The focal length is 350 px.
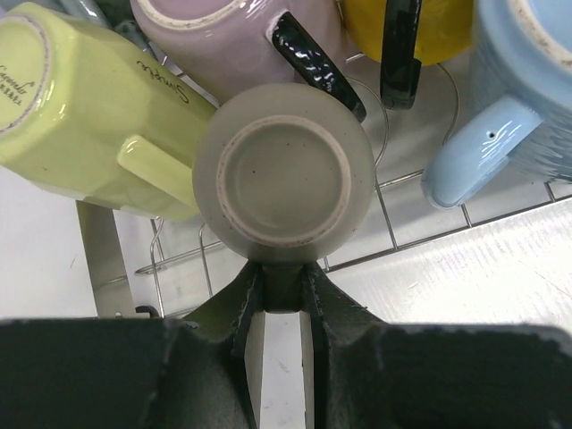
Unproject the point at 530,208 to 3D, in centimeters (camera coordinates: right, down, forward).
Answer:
(14.5, -0.6, 20.6)

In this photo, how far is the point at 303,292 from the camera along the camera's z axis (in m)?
0.118

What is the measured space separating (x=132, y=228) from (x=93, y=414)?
0.271 meters

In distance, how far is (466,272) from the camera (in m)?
0.210

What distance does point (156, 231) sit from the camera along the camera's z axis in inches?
10.72

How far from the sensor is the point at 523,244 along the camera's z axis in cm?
20.4

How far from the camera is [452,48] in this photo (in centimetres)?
17.7

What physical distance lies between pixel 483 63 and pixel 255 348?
119 mm

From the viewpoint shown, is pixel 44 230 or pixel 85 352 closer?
pixel 85 352

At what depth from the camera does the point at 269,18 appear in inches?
5.35

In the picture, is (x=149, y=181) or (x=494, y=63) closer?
(x=494, y=63)

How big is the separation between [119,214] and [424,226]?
9.16 inches

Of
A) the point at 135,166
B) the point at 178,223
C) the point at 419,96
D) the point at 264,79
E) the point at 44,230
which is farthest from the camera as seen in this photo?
the point at 44,230

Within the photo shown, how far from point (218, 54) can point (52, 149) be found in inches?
2.92

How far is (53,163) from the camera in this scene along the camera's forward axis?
13.1 centimetres

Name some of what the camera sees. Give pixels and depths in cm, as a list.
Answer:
- grey mug [281,175]: 10.5 cm
- light blue mug [526,88]: 10.3 cm
- yellow mug [442,31]: 16.2 cm
- lilac mug [224,35]: 13.8 cm
- pale green mug [80,115]: 12.3 cm

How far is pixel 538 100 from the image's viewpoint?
0.102 metres

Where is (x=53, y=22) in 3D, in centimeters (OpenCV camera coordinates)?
(-8.2, -6.9, 12.3)
